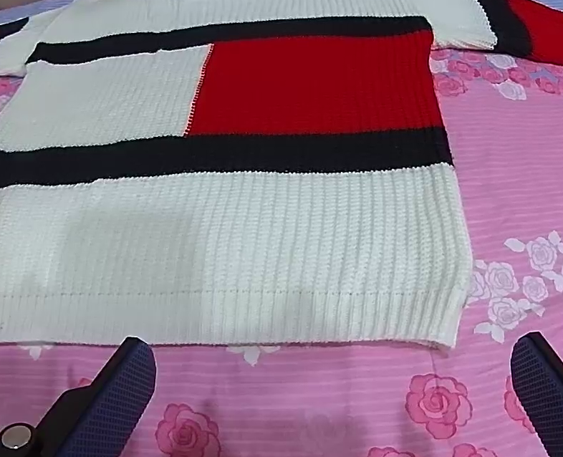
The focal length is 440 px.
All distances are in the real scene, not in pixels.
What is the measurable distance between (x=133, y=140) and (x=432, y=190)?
260mm

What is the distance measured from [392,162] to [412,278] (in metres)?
0.107

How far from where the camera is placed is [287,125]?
384mm

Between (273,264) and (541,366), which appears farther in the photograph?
(273,264)

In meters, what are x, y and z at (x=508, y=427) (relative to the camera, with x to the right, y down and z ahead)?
(0.128, 0.117, 0.216)

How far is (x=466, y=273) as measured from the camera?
283 millimetres

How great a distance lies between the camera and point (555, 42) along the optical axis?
17.76 inches

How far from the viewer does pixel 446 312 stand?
0.266 metres

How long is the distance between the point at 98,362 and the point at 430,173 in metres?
0.279

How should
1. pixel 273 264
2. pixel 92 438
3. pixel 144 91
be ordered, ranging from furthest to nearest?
pixel 144 91 > pixel 273 264 > pixel 92 438

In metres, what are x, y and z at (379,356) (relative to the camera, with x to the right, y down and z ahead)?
(0.057, 0.076, 0.253)

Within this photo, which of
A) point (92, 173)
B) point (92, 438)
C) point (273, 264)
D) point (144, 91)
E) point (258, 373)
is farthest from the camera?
point (144, 91)

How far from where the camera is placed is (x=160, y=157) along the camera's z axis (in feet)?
1.196

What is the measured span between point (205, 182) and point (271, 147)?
0.063 metres

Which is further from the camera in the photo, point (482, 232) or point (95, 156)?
point (95, 156)

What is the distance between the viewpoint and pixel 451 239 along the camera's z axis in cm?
30.1

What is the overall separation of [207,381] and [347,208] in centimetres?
15.6

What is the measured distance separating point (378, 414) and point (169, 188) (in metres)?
0.224

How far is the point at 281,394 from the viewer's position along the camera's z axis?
0.242 metres

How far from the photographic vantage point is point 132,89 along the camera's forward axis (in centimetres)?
43.1

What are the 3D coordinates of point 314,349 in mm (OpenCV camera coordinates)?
(19, 72, 258)

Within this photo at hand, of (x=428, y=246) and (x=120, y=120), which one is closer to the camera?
(x=428, y=246)

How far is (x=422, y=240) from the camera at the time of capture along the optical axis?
30.1cm
